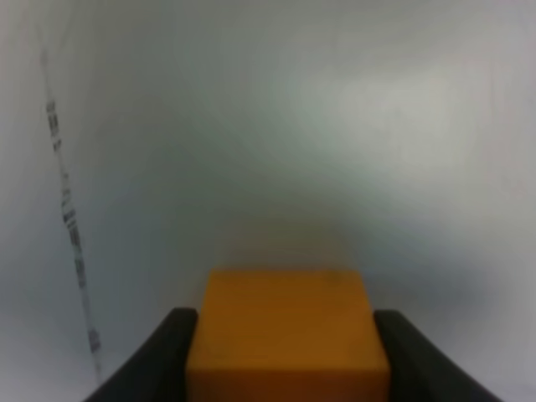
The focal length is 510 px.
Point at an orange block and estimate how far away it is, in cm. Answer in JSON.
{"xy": [283, 335], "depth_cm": 10.6}
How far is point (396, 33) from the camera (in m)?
0.120
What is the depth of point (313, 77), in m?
0.123
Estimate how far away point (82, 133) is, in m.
0.125
